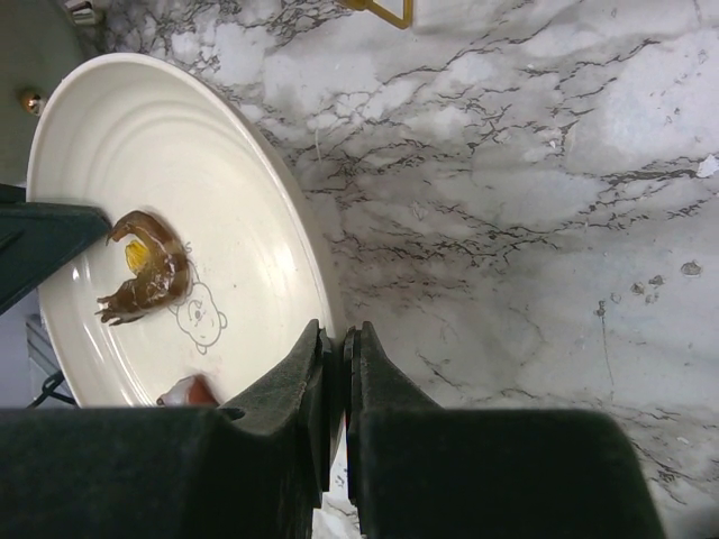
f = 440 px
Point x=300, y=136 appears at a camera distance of 27.8 centimetres.
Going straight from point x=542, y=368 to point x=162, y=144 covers 19.4 centimetres.
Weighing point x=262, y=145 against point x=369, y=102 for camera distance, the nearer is point x=262, y=145.
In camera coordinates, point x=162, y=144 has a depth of 17.8 centimetres.
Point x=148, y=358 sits 22.5 centimetres from the camera.
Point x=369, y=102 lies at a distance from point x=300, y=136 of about 5.6 centimetres.
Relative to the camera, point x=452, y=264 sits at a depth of 22.5 centimetres.
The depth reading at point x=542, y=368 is 20.5 centimetres.
